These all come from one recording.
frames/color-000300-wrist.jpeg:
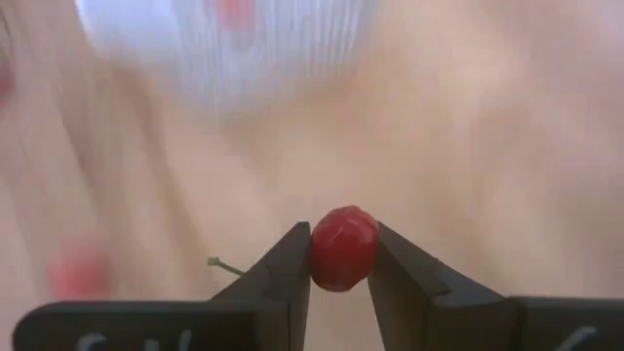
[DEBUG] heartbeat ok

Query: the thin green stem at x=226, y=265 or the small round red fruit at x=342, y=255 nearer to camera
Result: small round red fruit
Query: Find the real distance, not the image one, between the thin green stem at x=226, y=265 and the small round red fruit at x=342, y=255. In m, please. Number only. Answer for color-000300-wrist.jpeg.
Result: 0.115
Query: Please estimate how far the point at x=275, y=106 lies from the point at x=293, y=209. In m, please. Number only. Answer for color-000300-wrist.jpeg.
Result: 0.070
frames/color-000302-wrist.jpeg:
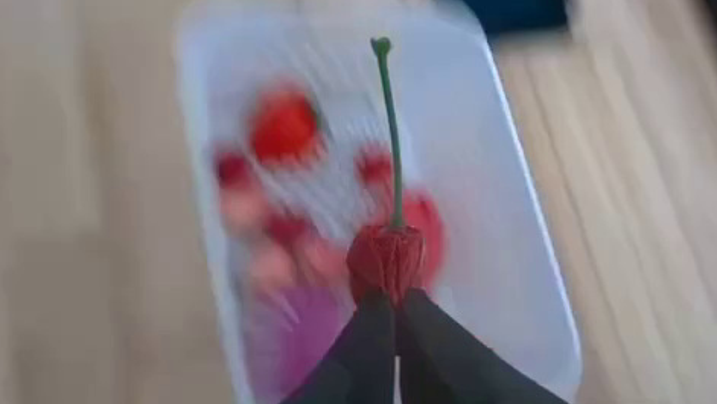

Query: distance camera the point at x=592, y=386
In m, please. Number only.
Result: 0.310
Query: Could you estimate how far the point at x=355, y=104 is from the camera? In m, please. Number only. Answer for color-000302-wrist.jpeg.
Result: 0.316
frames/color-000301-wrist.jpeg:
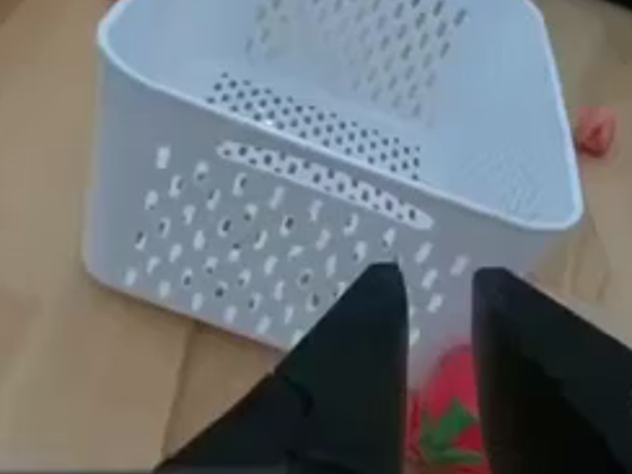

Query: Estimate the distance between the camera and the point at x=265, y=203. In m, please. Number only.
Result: 0.251
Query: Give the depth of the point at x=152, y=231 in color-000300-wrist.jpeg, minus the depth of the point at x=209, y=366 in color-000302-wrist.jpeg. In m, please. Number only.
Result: -0.056
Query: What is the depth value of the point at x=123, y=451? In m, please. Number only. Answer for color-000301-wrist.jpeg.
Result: 0.255
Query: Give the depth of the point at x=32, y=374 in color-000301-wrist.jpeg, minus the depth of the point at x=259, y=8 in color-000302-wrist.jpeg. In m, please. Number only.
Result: -0.060
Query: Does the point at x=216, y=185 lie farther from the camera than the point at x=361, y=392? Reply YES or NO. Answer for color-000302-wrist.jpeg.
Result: YES
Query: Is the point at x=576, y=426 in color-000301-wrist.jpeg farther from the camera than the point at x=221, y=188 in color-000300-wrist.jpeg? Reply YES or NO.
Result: NO
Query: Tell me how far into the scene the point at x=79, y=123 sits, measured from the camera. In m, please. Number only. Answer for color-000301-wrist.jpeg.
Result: 0.361
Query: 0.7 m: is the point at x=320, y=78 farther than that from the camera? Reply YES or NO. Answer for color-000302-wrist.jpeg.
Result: NO
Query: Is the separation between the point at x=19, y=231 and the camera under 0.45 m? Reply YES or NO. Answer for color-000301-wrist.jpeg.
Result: YES
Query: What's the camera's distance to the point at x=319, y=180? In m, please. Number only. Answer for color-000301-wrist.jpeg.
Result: 0.240
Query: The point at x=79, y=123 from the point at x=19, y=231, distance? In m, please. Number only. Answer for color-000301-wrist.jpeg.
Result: 0.074
